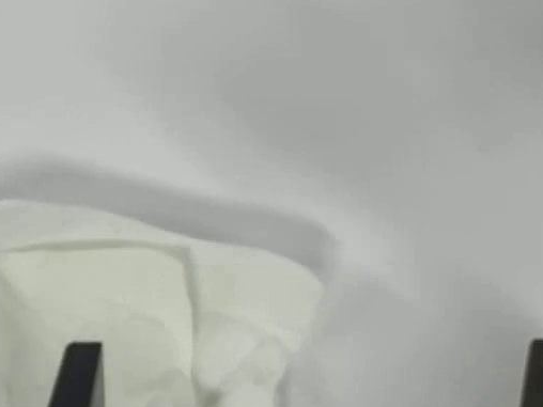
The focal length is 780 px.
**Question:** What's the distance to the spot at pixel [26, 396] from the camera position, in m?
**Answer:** Maybe 0.224 meters.

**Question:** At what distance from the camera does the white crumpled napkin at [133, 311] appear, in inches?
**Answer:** About 9.4 inches.

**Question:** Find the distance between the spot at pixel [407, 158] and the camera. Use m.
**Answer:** 0.267 meters or so.

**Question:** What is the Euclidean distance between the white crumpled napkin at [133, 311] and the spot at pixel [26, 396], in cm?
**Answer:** Best guess: 4.1 centimeters.

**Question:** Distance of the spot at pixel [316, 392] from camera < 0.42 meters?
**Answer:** Yes.

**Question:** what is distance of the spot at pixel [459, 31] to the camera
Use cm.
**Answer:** Depth: 27.1 centimeters.

